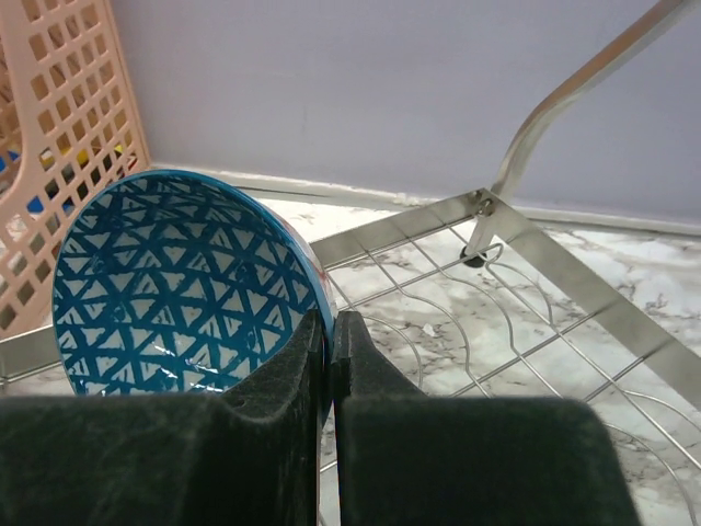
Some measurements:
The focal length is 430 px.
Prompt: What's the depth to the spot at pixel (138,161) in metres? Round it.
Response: Close to 0.42 metres.

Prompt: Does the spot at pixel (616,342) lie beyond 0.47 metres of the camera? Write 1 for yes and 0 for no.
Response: 0

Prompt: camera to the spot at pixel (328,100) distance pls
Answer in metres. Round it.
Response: Roughly 0.40 metres.

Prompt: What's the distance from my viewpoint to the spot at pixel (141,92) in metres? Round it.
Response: Around 0.40 metres.

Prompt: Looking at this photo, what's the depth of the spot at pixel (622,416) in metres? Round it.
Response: The depth is 0.30 metres.

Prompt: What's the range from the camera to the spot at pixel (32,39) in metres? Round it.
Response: It's 0.27 metres away.

